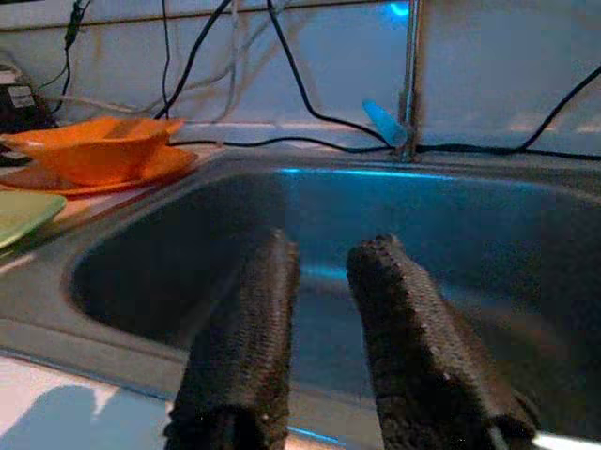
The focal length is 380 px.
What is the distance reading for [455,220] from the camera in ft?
1.421

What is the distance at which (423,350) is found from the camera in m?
0.062

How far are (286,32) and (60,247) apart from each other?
0.382 metres

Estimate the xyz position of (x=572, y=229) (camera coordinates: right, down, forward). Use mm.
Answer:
(266, 8, 365)

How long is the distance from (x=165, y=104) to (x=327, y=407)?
55.2 centimetres

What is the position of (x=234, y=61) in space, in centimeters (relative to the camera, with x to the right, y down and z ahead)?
(-9.4, -23.0, 54.2)

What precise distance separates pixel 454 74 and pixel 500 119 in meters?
0.081

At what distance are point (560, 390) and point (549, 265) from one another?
118 mm

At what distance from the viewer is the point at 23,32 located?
2.157ft

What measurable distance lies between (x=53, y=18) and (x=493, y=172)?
705 mm

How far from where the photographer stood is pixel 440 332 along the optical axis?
0.063 metres

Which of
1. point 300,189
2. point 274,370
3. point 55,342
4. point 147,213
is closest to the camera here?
point 274,370

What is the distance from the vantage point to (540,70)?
43.4 centimetres

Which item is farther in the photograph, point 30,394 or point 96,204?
point 96,204

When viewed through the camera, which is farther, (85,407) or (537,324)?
(537,324)

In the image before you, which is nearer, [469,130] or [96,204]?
[96,204]

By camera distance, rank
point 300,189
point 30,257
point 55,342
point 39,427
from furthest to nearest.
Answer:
point 300,189 > point 30,257 > point 55,342 > point 39,427

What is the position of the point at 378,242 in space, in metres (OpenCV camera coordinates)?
(0.019, 0.005, 0.092)

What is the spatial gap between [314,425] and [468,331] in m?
0.096

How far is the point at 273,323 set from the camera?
65 mm

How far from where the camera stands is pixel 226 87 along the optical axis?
0.565 m

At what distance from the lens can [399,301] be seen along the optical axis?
0.072m

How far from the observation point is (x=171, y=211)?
39.5cm
